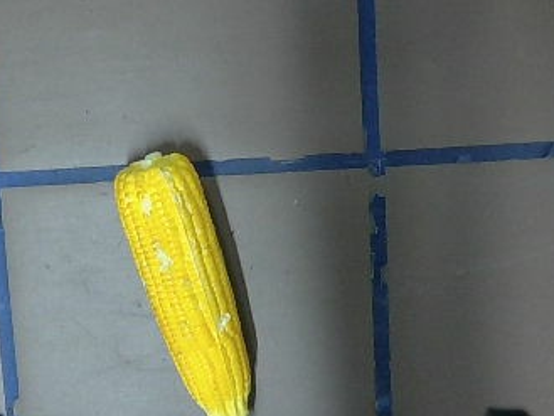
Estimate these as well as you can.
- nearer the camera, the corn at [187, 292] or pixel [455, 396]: The corn at [187, 292].
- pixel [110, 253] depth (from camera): 48.0 cm.
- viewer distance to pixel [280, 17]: 45.4 cm.
